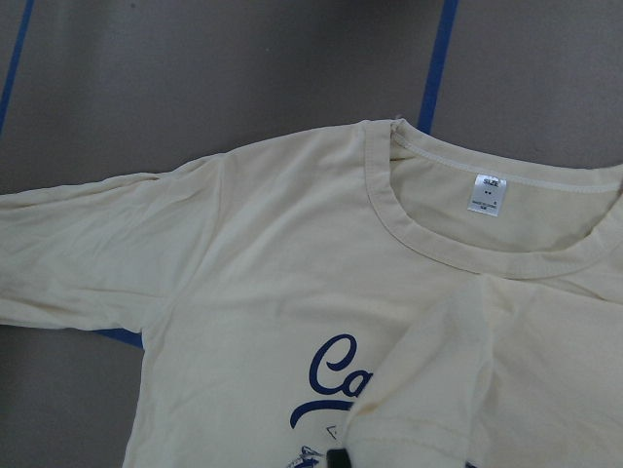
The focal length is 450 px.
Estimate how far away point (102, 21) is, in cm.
41.2
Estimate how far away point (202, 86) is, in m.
0.380
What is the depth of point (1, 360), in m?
0.405
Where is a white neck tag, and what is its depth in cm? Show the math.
Position in the image: (490, 189)
Opposite edges: (482, 213), (492, 176)
Size in pixels = √((492 - 482)² + (213 - 176)²) = 38 px
Real size ≈ 2.6 cm
Depth = focal length · real size / size in pixels = 450 · 2.6 / 38 = 30.8 cm
